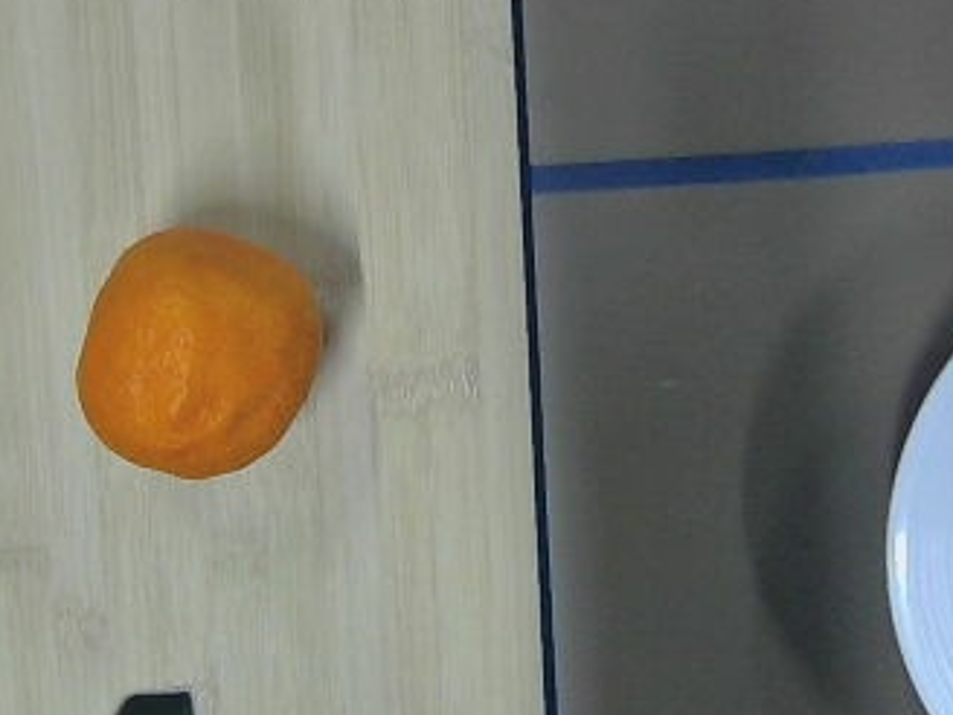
Query: width of the orange at pixel <199, 353> in mm?
Result: about 69 mm
